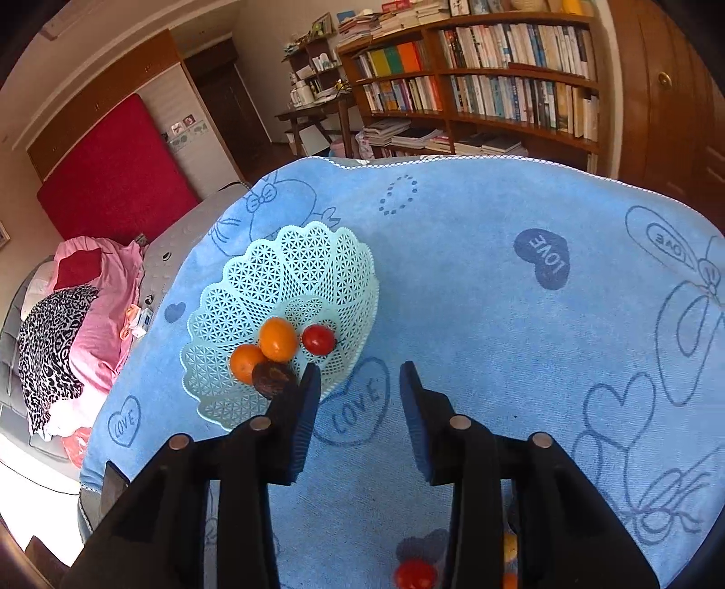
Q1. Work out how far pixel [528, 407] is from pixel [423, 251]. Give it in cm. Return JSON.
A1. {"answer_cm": 18.8}

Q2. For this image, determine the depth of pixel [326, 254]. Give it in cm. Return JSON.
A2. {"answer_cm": 28.9}

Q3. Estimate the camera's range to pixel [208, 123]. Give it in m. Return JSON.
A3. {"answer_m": 2.608}

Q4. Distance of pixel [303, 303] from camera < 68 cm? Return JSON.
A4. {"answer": true}

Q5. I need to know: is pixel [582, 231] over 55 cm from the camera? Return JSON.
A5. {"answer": false}

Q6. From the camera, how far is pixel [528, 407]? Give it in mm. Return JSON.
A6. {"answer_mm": 164}

